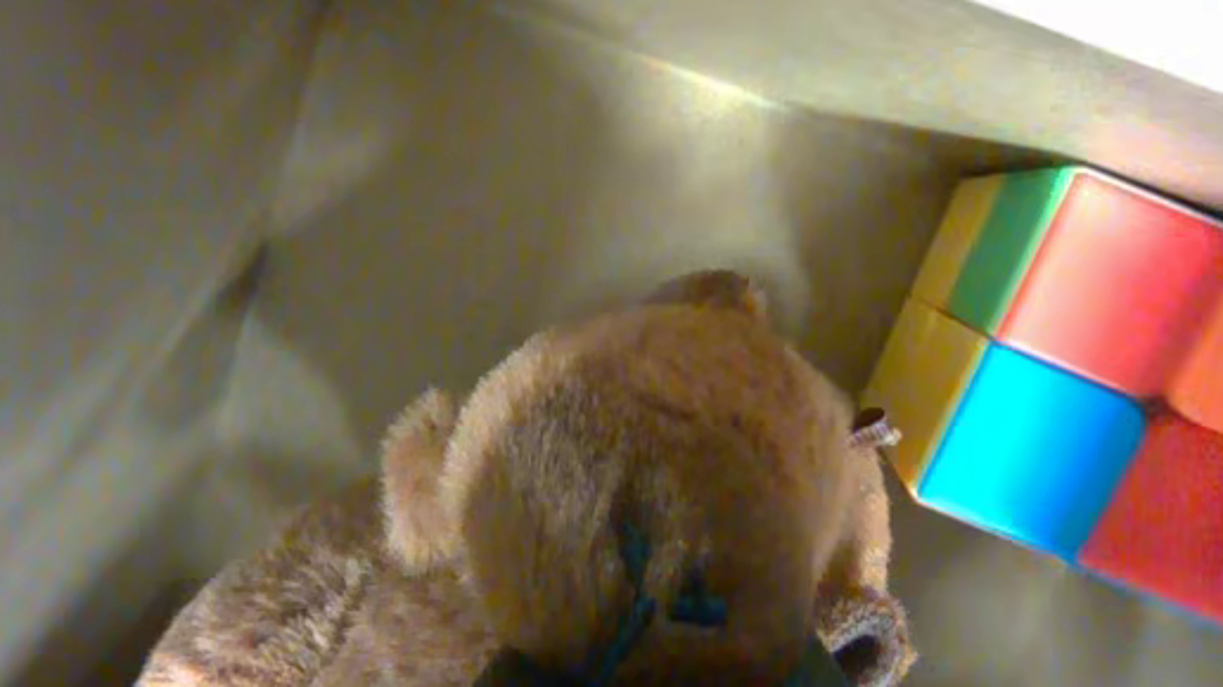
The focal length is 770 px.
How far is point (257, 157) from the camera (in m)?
0.152
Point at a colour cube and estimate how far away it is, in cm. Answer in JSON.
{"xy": [1136, 373], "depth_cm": 10.2}
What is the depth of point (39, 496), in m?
0.126
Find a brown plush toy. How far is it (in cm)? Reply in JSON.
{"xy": [657, 425], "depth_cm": 7.9}
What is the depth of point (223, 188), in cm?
14.6
